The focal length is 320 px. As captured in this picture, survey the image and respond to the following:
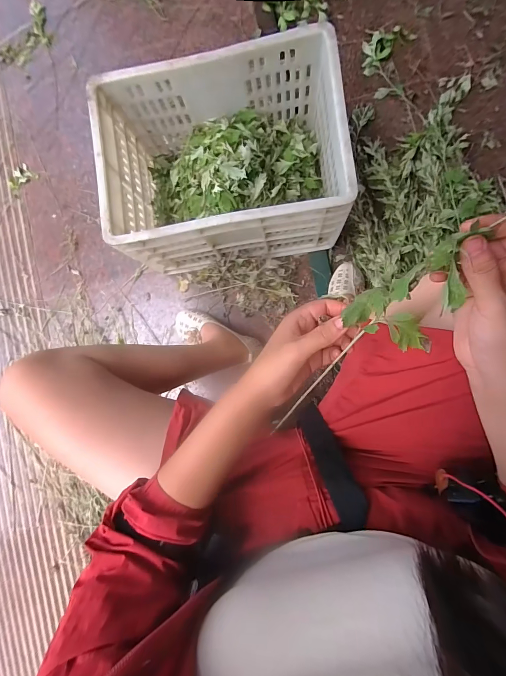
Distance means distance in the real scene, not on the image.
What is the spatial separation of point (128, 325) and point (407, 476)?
0.77 meters

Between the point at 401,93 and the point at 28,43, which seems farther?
the point at 28,43

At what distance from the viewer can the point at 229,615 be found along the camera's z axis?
22.2 centimetres

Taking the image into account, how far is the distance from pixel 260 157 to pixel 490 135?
623mm

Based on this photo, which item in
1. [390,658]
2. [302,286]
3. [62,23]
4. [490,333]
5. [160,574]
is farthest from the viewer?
[62,23]

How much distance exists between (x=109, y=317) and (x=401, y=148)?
87.7cm

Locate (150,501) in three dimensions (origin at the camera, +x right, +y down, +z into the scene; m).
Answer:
(-0.092, 0.147, 0.291)

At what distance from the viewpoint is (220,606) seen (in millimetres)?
231

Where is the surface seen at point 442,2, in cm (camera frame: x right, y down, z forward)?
(48.7, -86.3, 83.4)

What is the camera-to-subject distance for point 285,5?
2.838ft

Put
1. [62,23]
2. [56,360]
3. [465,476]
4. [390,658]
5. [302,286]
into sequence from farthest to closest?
[62,23], [302,286], [56,360], [465,476], [390,658]

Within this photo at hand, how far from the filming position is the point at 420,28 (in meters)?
0.84

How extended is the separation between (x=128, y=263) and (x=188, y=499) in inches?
29.61

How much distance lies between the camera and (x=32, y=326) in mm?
934

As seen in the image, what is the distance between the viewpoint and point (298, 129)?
76.6 centimetres

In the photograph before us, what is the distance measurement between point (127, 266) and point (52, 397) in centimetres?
54.0

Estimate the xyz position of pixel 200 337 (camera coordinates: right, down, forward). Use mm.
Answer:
(-130, -1, 808)

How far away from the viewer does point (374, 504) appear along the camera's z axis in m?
0.31

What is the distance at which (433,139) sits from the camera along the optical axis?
0.78 meters

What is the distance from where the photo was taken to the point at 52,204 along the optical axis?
3.048ft

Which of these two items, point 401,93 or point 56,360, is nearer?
point 56,360

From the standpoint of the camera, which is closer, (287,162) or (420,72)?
(287,162)

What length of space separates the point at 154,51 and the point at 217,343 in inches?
32.99
